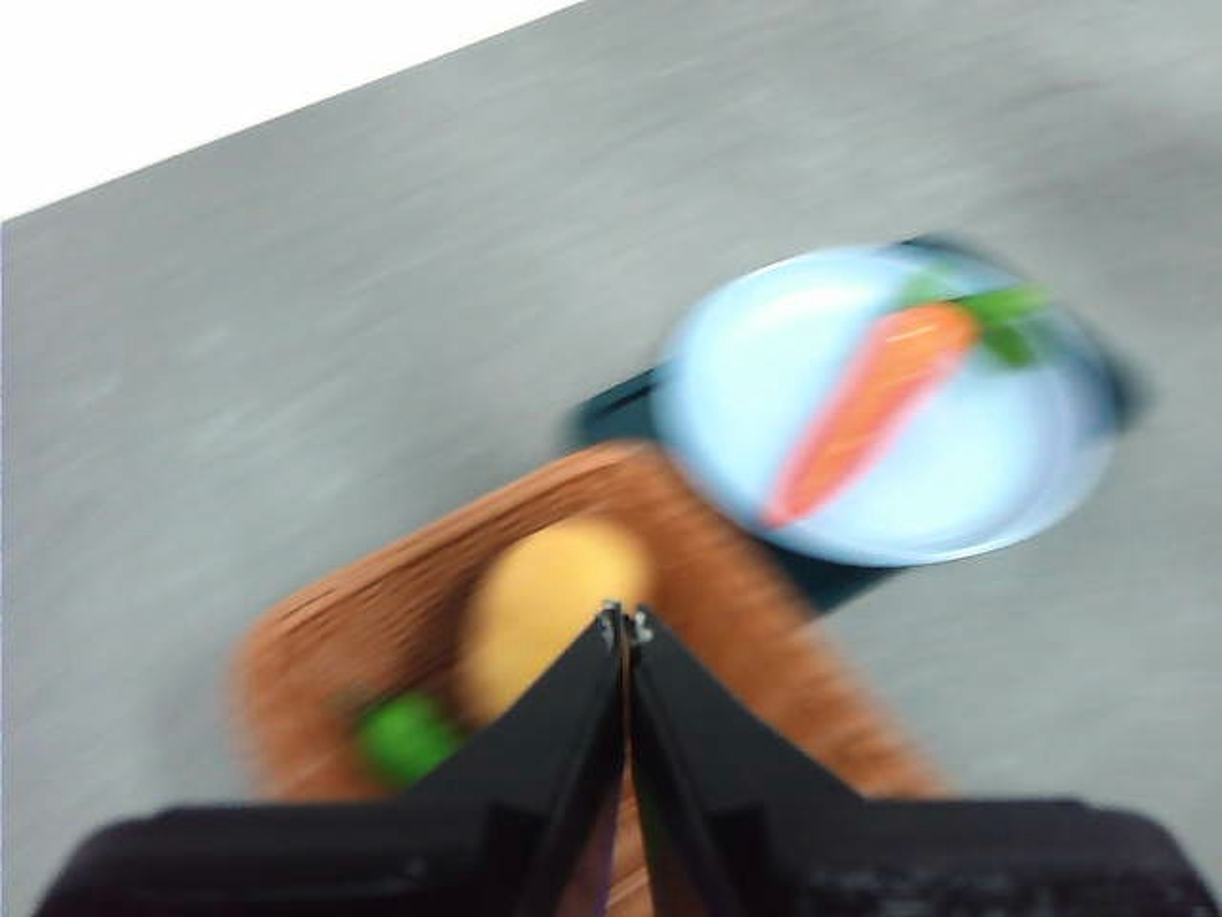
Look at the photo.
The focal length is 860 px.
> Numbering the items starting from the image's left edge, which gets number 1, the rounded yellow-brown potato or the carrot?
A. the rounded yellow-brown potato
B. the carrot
A.
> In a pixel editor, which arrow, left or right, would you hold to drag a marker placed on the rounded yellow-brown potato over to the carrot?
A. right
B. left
A.
